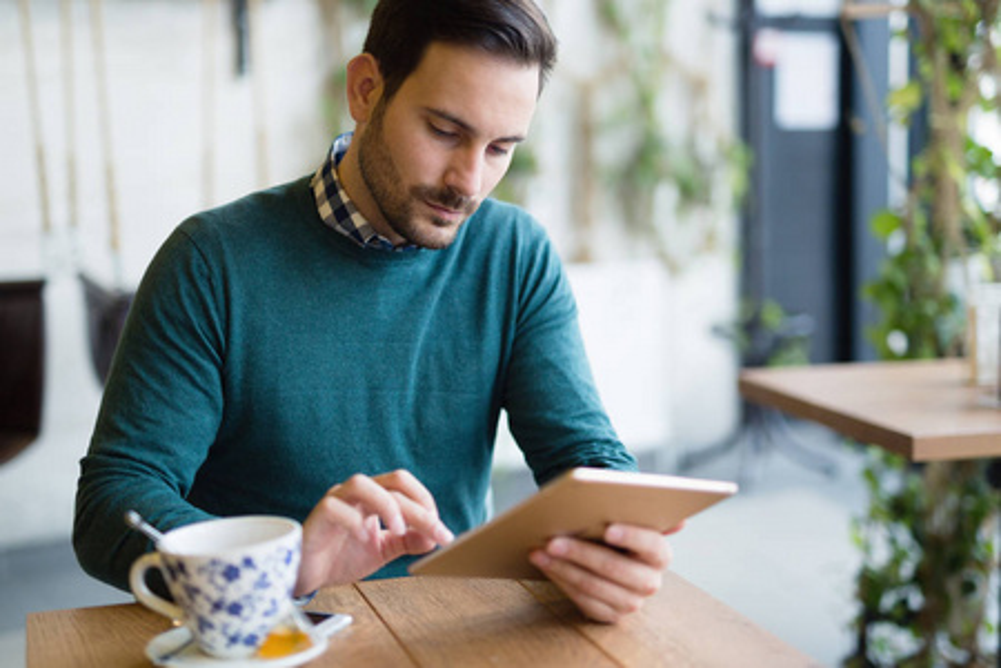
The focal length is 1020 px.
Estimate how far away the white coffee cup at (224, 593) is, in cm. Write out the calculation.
Endpoints: (129, 583), (296, 583)
True size ≈ 12.2 cm
Apparent size = 296 - 129 = 167 px
Depth = focal length * true size / apparent size = 1020 * 12.2 / 167 = 74.5 cm
